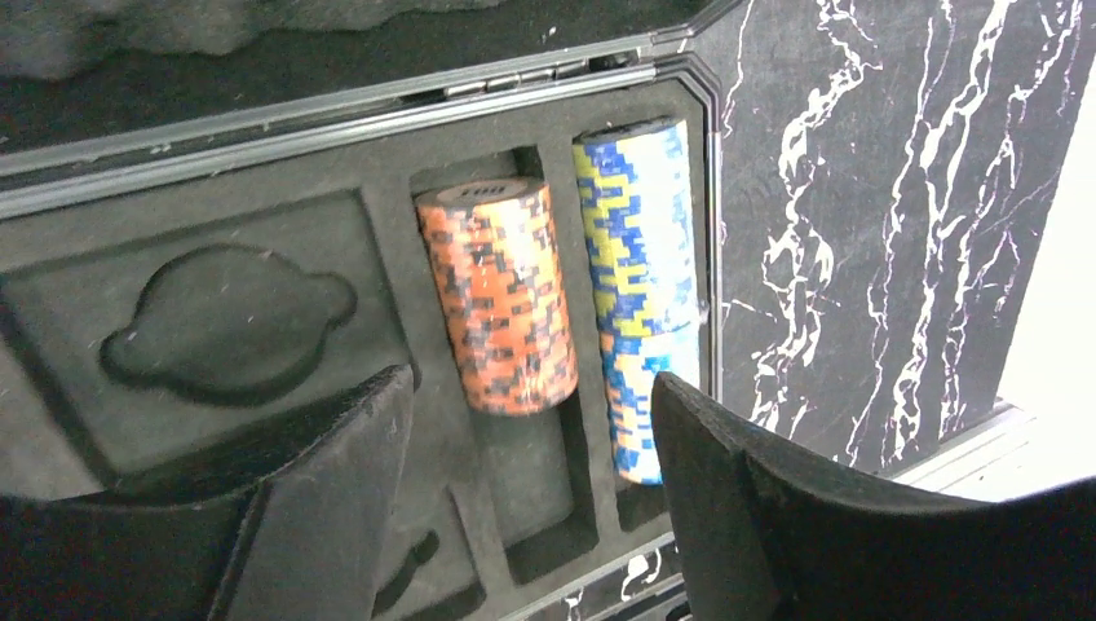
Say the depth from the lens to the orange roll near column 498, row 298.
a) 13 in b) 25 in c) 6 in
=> c
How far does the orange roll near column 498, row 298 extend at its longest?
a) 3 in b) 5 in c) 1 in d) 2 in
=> a
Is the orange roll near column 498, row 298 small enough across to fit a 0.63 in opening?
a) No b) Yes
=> a
